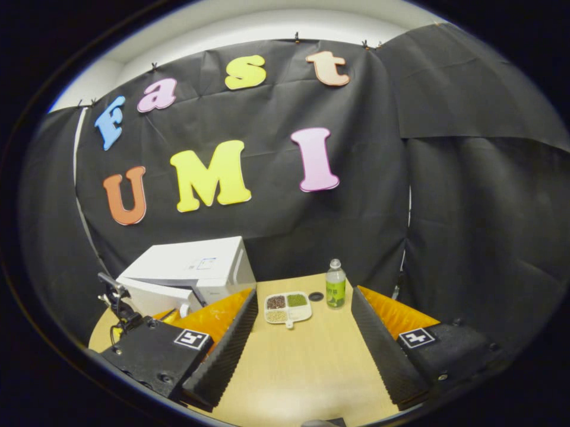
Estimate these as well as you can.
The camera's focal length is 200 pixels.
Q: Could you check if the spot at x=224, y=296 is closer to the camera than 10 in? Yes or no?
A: No.
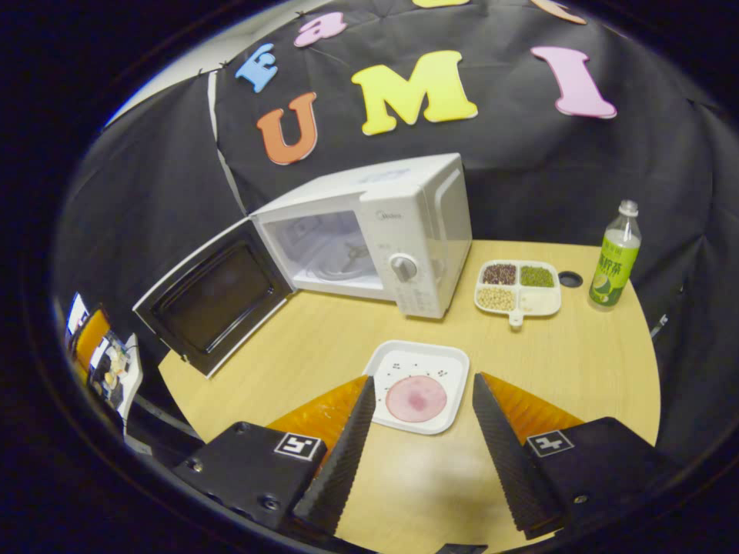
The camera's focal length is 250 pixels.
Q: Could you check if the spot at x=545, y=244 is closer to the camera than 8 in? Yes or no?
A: No.
